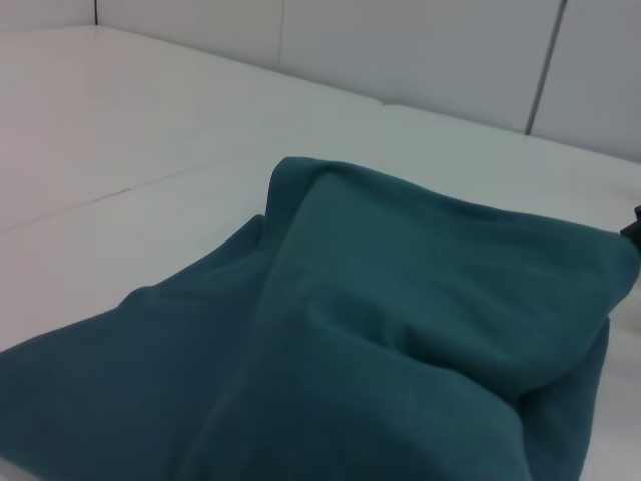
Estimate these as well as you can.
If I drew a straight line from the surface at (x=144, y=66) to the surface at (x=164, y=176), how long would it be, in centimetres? About 41.5 centimetres, straight-line.
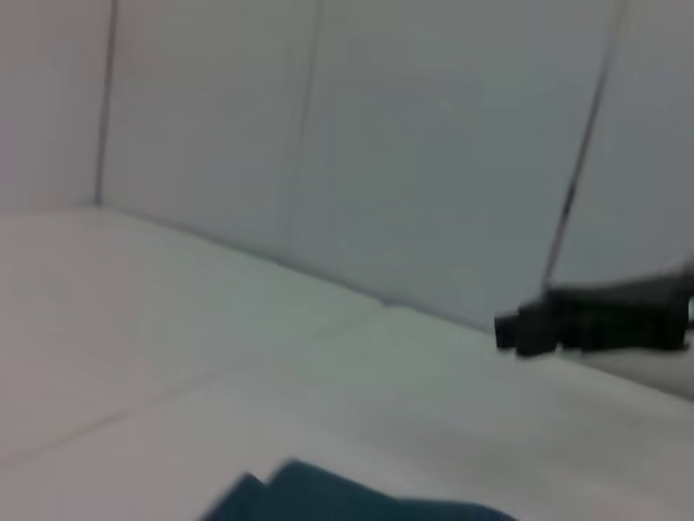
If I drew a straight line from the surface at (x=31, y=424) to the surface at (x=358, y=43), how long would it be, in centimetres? About 62.6 centimetres, straight-line.
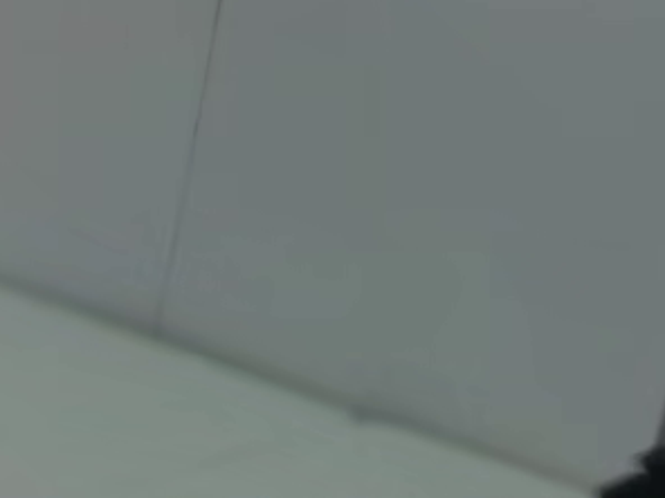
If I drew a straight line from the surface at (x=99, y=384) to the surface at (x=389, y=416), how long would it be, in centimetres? About 20.7 centimetres, straight-line.
